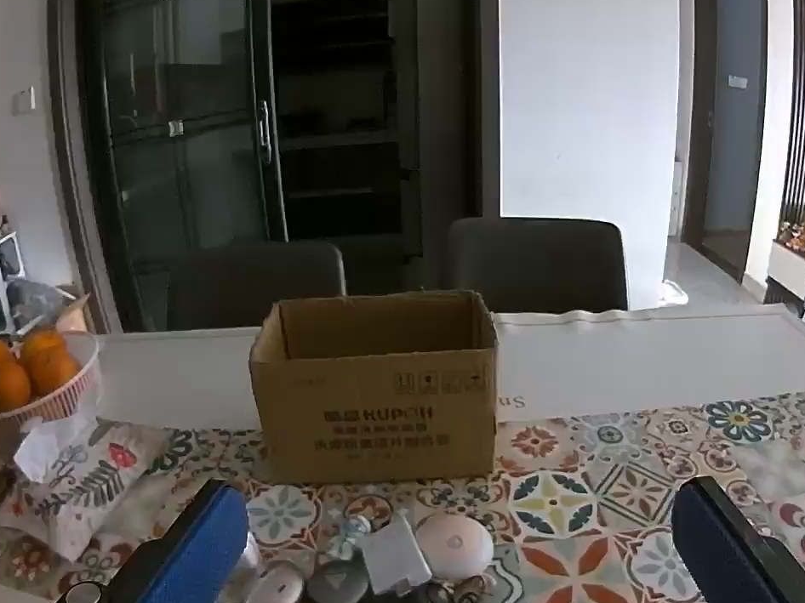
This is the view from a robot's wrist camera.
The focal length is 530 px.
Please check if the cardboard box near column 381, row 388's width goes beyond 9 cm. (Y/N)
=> Y
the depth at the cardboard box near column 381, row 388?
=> 47.3 cm
